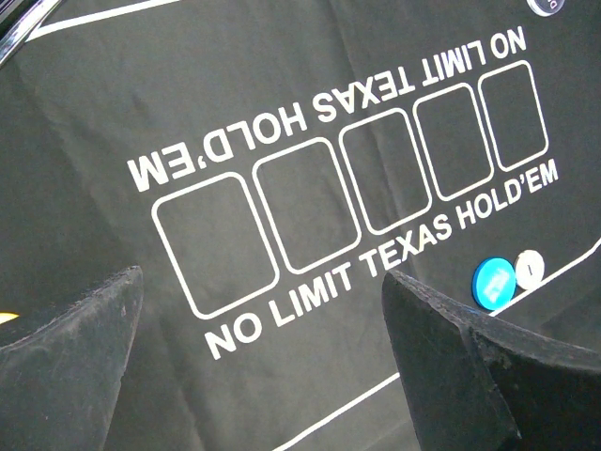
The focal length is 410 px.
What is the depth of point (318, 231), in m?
0.325
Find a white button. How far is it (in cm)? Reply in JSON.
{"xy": [530, 265], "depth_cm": 40.4}
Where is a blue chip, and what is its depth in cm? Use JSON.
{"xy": [494, 276], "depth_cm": 38.4}
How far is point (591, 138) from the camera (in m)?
0.428
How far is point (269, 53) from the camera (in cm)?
30.4
